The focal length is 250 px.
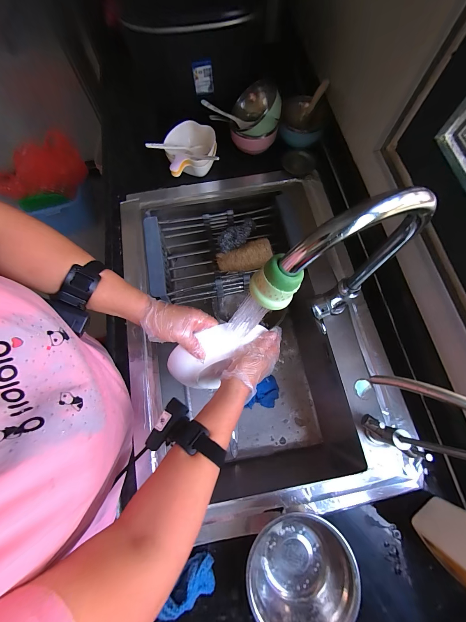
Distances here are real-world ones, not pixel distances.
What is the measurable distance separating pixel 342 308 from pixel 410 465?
0.30m

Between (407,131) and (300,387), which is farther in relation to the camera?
(300,387)

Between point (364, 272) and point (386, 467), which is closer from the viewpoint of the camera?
point (364, 272)

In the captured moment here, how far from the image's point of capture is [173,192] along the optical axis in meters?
0.66

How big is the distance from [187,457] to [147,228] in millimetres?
502

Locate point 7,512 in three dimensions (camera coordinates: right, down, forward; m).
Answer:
(-0.137, 0.122, 0.152)

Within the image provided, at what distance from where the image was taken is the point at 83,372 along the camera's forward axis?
24.9 centimetres

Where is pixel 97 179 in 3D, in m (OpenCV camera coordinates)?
(-0.754, -0.732, 1.392)

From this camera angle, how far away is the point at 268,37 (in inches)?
30.17

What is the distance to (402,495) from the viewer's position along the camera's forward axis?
0.44 m

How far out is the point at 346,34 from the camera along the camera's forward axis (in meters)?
0.78

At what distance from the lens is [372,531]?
423 millimetres

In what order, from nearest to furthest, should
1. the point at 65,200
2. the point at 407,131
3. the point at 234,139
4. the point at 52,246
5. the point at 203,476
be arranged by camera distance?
the point at 203,476, the point at 52,246, the point at 407,131, the point at 234,139, the point at 65,200

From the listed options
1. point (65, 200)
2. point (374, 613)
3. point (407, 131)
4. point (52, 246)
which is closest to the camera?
point (52, 246)

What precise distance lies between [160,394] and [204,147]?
59.4 centimetres

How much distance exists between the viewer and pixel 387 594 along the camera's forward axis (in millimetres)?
393

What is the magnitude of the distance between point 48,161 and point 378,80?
4.956ft

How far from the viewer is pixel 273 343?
441mm

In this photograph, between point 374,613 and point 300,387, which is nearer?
point 374,613

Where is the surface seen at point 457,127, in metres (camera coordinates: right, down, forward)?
(0.346, -0.282, 0.386)

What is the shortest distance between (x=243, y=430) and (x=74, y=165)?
151.5cm

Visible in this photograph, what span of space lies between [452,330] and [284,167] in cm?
53.7

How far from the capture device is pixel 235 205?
26.37 inches
